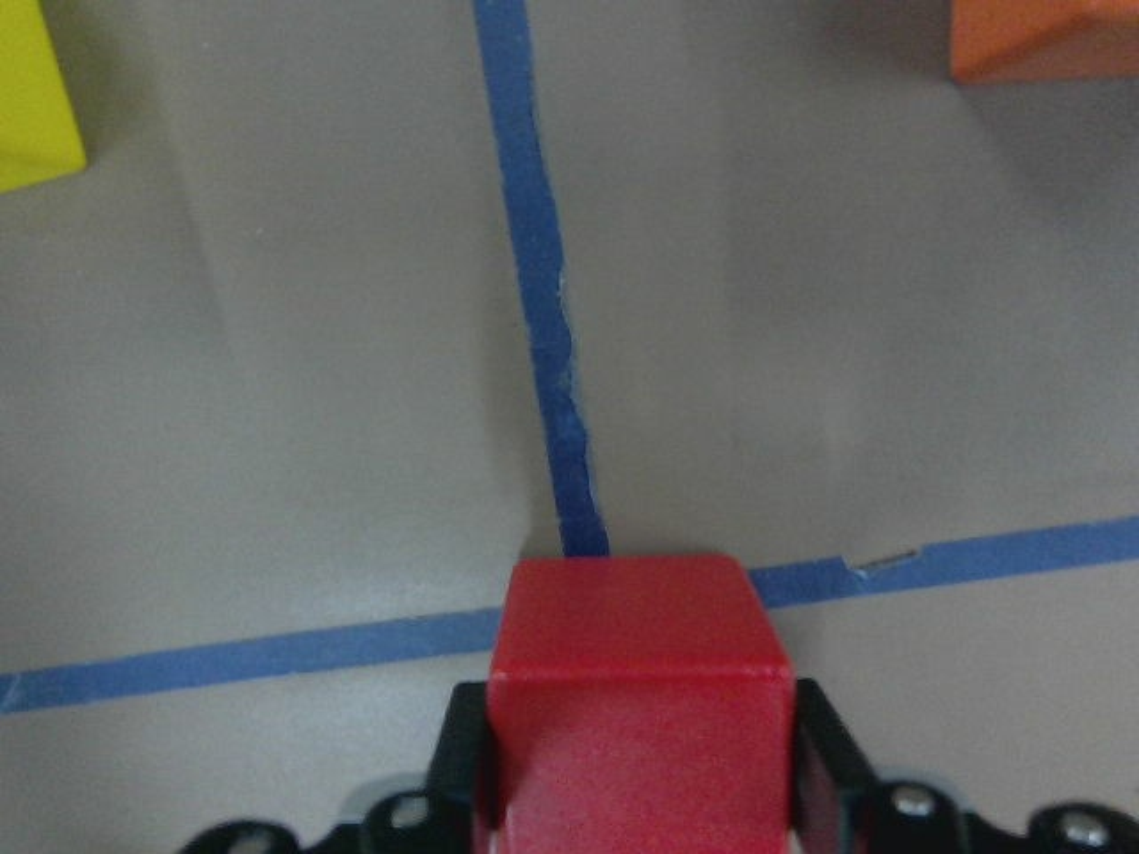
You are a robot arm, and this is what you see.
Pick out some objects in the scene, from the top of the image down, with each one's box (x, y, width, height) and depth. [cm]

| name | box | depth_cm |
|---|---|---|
| orange block | [950, 0, 189, 84] | 13.9 |
| yellow block | [0, 0, 85, 192] | 14.7 |
| blue tape | [473, 0, 136, 557] | 15.8 |
| blue tape | [0, 516, 1139, 199] | 17.5 |

